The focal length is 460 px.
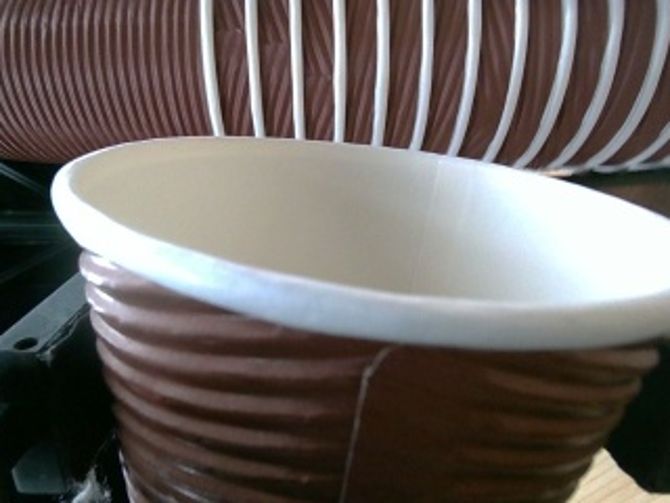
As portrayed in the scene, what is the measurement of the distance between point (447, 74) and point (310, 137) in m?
0.048

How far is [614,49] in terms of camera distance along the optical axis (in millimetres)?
145

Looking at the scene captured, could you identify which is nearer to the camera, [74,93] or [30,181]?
[74,93]

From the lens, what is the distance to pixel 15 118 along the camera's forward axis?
0.515 feet

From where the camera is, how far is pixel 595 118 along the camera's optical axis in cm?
15.8

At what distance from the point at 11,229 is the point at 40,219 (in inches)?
3.81

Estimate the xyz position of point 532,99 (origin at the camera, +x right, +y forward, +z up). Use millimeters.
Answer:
(64, 152, 49)

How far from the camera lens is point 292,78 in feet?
0.471

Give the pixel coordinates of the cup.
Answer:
(382, 315)

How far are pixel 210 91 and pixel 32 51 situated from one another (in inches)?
2.54

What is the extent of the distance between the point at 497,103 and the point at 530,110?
12 millimetres

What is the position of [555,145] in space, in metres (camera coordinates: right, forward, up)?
(0.078, 0.168, 0.038)

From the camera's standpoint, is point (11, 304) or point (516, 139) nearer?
point (516, 139)

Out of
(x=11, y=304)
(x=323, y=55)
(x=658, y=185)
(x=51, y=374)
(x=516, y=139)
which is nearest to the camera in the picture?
(x=51, y=374)

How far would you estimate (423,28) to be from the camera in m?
0.141

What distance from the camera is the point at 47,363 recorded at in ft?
0.202

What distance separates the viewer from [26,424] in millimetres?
63

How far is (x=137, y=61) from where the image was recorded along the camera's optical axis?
143 mm
